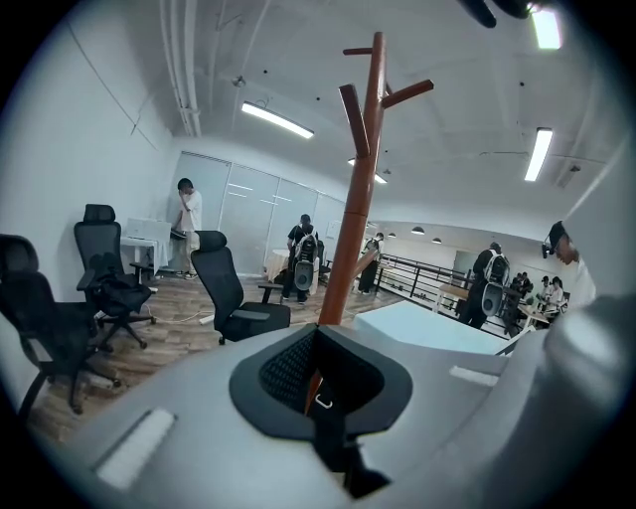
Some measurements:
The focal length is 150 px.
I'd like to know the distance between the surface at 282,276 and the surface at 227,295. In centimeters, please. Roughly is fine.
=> The surface at 227,295 lies at a distance from the surface at 282,276 of about 193 centimeters.
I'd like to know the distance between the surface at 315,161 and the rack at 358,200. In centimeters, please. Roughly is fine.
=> The rack at 358,200 lies at a distance from the surface at 315,161 of about 417 centimeters.
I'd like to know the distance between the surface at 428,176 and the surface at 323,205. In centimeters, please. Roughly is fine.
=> The surface at 323,205 lies at a distance from the surface at 428,176 of about 324 centimeters.
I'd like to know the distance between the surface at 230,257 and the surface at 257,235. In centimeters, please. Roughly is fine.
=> The surface at 257,235 lies at a distance from the surface at 230,257 of about 206 centimeters.
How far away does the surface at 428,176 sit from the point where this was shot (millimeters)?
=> The distance between the lens and the surface at 428,176 is 3503 millimeters.
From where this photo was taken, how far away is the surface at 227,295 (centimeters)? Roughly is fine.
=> In camera coordinates, the surface at 227,295 has a depth of 107 centimeters.
